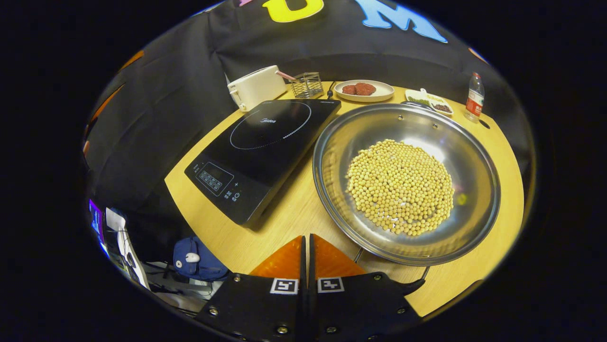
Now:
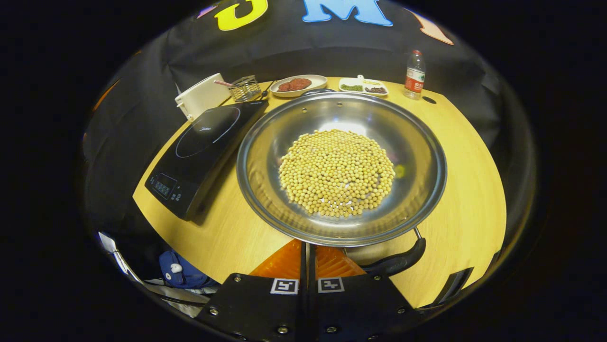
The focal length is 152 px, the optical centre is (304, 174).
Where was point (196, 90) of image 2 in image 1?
[252, 78]
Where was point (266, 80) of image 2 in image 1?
[326, 79]
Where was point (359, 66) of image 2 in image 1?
[420, 79]
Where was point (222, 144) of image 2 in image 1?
[296, 141]
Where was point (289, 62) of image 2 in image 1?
[351, 65]
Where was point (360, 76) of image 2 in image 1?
[423, 89]
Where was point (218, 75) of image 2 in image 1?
[275, 67]
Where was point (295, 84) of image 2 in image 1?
[361, 89]
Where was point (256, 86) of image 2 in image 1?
[319, 84]
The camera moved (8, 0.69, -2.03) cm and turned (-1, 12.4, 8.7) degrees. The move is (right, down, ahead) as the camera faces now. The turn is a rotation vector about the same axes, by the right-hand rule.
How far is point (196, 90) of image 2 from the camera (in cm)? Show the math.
Same point in image 1: (252, 78)
Lens distortion: too large to triangulate
Depth ~ 36.0 cm
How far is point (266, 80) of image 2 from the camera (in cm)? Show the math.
Same point in image 1: (326, 79)
Lens distortion: too large to triangulate
Depth ~ 60.6 cm
